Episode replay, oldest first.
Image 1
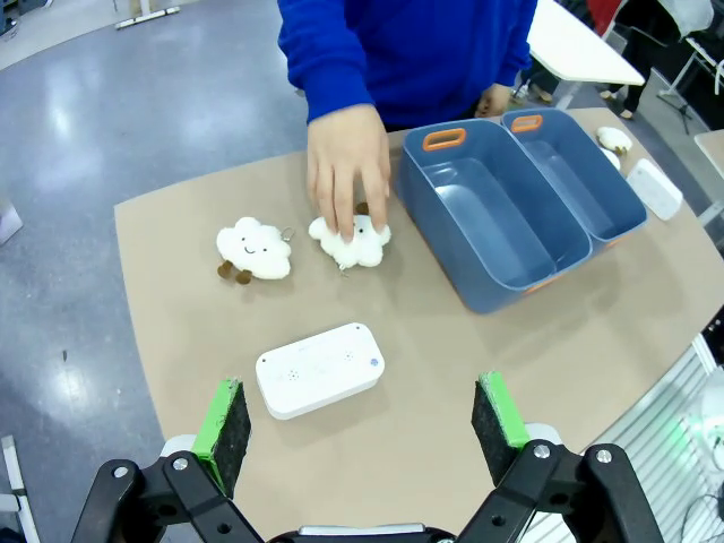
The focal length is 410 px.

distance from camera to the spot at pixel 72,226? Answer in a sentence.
The distance between the lens and the spot at pixel 72,226 is 55.5 inches.
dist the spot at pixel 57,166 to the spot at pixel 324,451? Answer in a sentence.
Taking depth into account, the spot at pixel 57,166 and the spot at pixel 324,451 are 75.8 inches apart.
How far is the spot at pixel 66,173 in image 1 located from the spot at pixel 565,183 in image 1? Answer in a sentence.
The actual distance between the spot at pixel 66,173 in image 1 and the spot at pixel 565,183 in image 1 is close to 77.3 inches.
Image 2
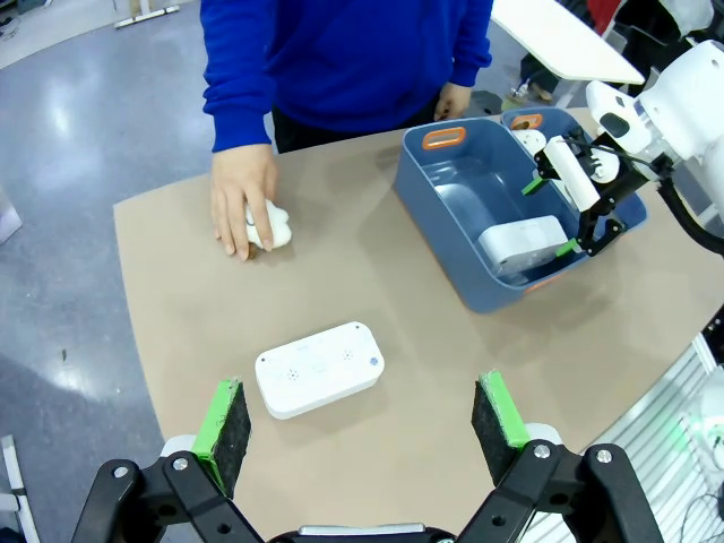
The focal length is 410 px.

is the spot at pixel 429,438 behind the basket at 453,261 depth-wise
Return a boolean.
False
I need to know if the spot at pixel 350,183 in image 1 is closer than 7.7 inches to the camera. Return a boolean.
False
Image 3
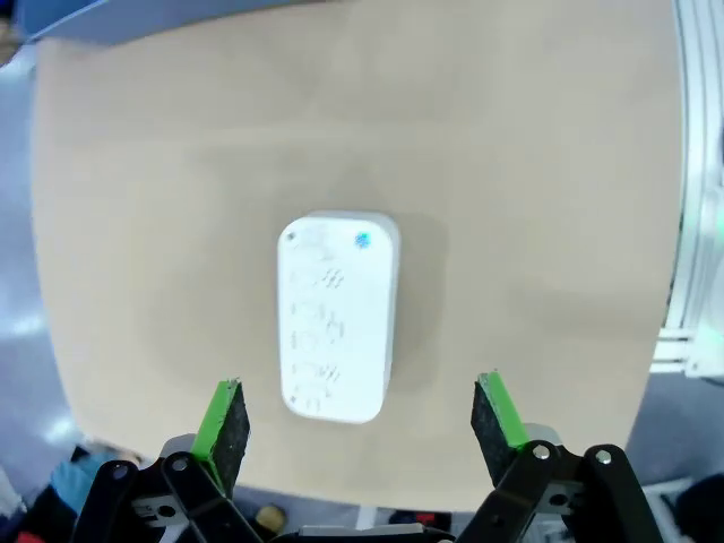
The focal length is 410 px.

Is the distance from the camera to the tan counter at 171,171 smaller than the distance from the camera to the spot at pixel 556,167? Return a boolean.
False
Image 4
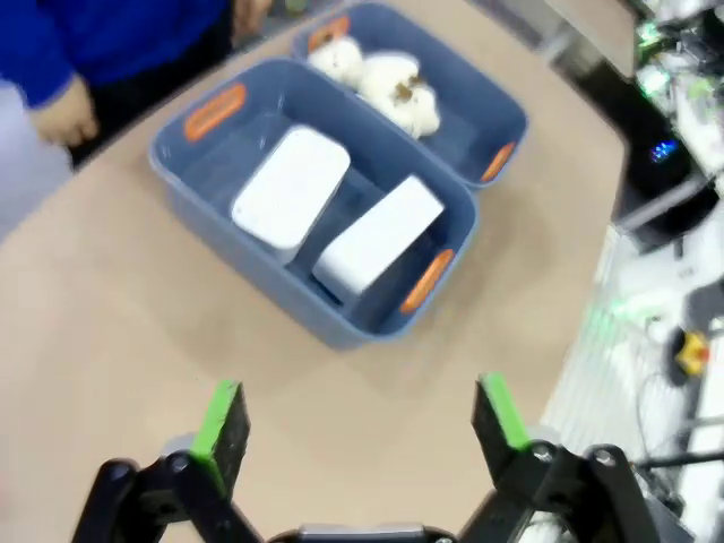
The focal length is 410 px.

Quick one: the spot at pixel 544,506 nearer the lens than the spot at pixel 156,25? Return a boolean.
True
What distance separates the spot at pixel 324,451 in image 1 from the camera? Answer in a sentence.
The range from the camera to the spot at pixel 324,451 in image 1 is 17.1 inches.
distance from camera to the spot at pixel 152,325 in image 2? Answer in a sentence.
The camera is separated from the spot at pixel 152,325 in image 2 by 18.4 inches.
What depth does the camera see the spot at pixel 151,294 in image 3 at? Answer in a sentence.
Seen from the camera, the spot at pixel 151,294 in image 3 lies at a depth of 13.0 inches.
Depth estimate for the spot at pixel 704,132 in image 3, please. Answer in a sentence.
The distance from the camera to the spot at pixel 704,132 in image 3 is 13.3 inches.
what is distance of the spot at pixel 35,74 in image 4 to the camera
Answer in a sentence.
The image puts the spot at pixel 35,74 in image 4 at a depth of 13.0 inches.
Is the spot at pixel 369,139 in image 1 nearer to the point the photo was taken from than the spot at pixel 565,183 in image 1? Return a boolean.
True
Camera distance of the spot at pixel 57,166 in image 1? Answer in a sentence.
Along the camera's viewing axis, the spot at pixel 57,166 in image 1 is 60.1 inches out.
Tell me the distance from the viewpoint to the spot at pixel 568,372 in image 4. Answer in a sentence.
In camera coordinates, the spot at pixel 568,372 in image 4 has a depth of 26.6 inches.
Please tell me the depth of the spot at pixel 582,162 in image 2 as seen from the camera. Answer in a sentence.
The spot at pixel 582,162 in image 2 has a depth from the camera of 14.0 inches.
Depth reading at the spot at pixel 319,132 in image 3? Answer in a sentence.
The spot at pixel 319,132 in image 3 has a depth from the camera of 10.8 inches.
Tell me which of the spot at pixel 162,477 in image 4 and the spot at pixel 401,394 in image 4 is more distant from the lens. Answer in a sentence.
Seen from the camera, of the spot at pixel 162,477 in image 4 and the spot at pixel 401,394 in image 4 the further one is the spot at pixel 401,394 in image 4.
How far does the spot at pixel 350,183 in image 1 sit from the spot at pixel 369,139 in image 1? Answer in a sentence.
The segment joining the spot at pixel 369,139 in image 1 and the spot at pixel 350,183 in image 1 has a length of 2.2 inches.
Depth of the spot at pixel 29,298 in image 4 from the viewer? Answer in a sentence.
The range from the camera to the spot at pixel 29,298 in image 4 is 12.3 inches.
